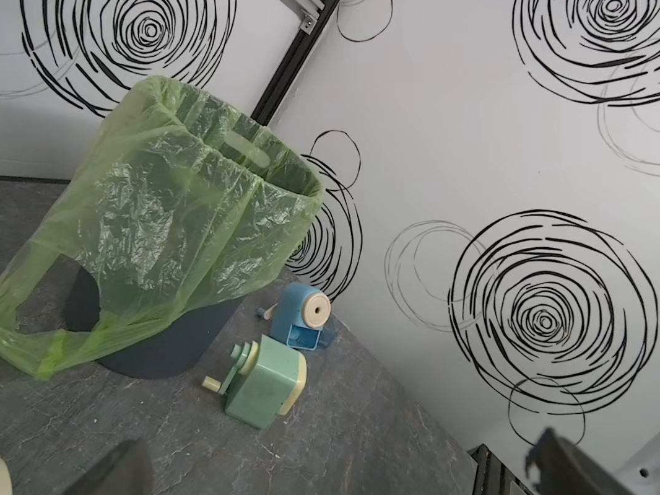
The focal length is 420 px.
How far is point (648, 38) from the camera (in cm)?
63.9
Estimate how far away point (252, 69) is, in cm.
82.3
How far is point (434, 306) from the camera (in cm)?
77.7
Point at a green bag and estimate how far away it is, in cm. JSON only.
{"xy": [189, 202], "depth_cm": 32.8}
